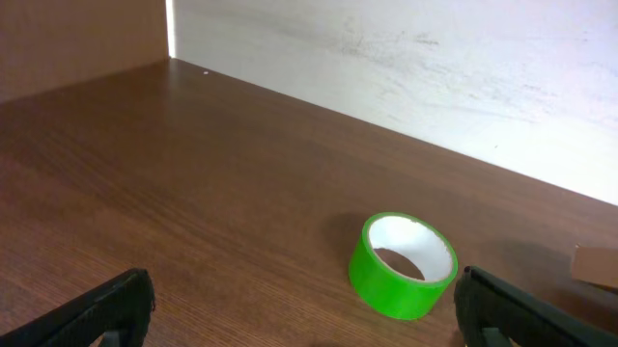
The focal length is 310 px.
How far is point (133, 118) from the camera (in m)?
0.471
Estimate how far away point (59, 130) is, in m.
0.410
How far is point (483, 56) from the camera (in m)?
0.504
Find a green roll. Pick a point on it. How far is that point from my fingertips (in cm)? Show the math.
Where the fingertips would meet: at (307, 284), depth: about 9.5 cm
Green roll: at (400, 295), depth: about 26.1 cm
Ahead = object depth - fingertip depth = 26.1 - 9.5 = 16.6 cm
Right of the fingertips: about 7.6 cm
Down from the fingertips: about 6.8 cm
Distance = sqrt(ahead^2 + right^2 + down^2) = sqrt(16.6^2 + 7.6^2 + 6.8^2) = 19.5 cm
